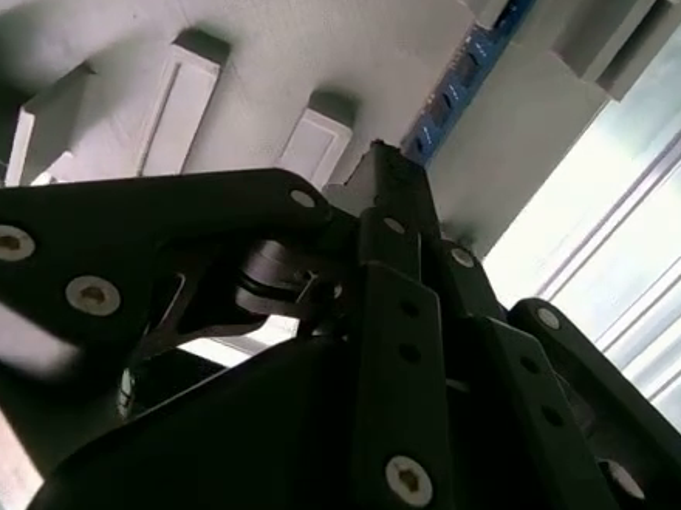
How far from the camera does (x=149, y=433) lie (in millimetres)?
67

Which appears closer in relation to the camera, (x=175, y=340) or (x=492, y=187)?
(x=175, y=340)

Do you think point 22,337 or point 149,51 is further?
point 149,51

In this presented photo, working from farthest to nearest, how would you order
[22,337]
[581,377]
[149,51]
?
[149,51]
[581,377]
[22,337]

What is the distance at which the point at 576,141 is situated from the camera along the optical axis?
218 mm

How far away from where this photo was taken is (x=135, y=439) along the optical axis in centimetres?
6.6

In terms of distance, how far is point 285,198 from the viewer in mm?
114

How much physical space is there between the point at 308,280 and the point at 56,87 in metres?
0.127

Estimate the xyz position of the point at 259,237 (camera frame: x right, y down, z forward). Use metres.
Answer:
(-0.014, -0.003, 0.107)

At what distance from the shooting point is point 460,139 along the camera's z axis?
215mm

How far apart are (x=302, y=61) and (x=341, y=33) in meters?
0.016

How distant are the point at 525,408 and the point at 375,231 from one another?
4.5 centimetres

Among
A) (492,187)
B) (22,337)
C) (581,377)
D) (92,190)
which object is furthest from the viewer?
(492,187)

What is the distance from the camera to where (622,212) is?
0.771 feet

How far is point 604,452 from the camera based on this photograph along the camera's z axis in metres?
0.107

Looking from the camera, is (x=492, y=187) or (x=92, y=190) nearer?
(x=92, y=190)

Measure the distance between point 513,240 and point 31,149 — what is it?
0.175 meters

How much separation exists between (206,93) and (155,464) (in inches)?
6.13

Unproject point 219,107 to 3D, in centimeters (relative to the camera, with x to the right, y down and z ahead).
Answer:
(-4.2, -5.1, 21.1)

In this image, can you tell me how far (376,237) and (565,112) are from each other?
0.124 m

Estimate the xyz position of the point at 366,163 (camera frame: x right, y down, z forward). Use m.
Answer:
(0.007, -0.024, 0.160)

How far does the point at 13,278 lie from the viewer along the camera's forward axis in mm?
72

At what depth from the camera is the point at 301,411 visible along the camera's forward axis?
0.079 meters
